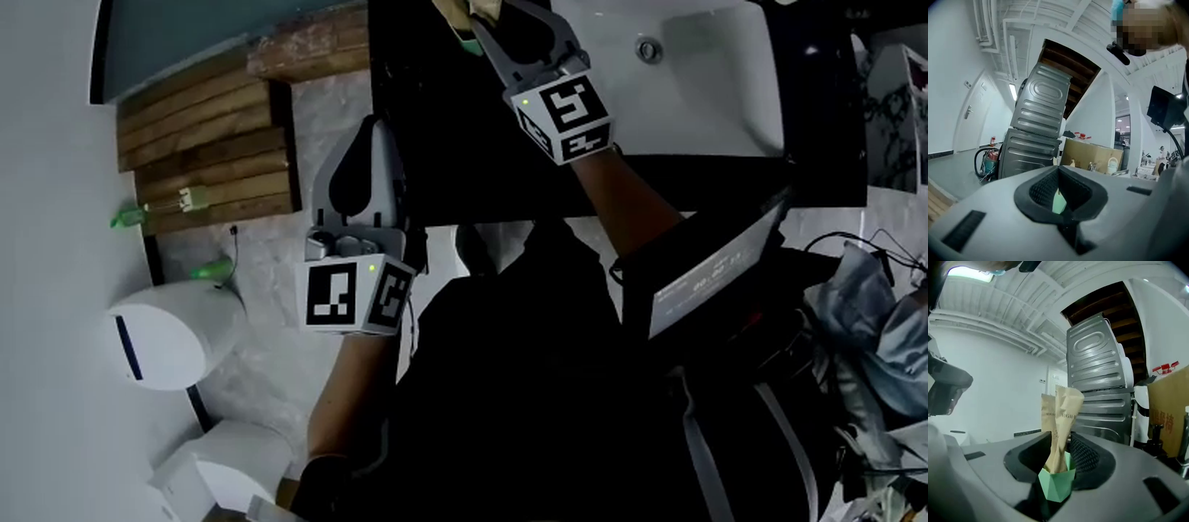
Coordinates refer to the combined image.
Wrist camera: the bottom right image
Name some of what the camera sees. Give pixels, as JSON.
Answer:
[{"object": "small faceted mint-green cup", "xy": [1055, 484]}, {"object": "cardboard box", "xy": [1174, 399]}]

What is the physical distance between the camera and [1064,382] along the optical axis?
2984 mm

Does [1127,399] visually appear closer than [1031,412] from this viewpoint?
Yes

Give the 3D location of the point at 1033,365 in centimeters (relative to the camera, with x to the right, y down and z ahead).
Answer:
(-71.0, -73.9, 210.3)

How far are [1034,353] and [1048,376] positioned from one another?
800 mm

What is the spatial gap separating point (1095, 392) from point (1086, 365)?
23.8 centimetres

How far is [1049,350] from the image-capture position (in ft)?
6.854

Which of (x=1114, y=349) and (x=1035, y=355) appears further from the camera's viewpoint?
(x=1035, y=355)

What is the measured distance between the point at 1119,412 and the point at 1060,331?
2.046 meters

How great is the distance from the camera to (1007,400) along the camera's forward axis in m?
1.603

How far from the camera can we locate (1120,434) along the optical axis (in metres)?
0.363

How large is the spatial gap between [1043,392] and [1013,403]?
0.875 meters

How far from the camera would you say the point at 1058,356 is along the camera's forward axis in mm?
2505

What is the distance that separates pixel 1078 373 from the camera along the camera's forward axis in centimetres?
65.1

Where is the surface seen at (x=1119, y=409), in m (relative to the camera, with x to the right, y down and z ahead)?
(0.380, 0.112, 0.397)

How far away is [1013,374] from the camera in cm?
170.1

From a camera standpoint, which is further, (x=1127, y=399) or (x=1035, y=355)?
(x=1035, y=355)

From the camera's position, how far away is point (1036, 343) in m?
1.685
